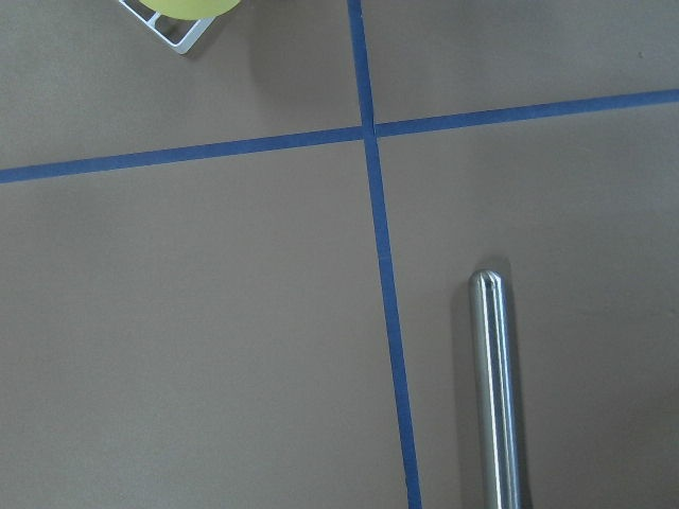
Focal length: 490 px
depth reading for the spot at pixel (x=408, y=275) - 36 cm
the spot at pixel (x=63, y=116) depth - 36 cm
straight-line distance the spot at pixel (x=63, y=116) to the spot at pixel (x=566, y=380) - 42 cm
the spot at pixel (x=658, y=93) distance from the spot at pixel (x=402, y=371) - 28 cm
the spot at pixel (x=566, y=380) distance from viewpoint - 36 cm
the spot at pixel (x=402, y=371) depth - 36 cm
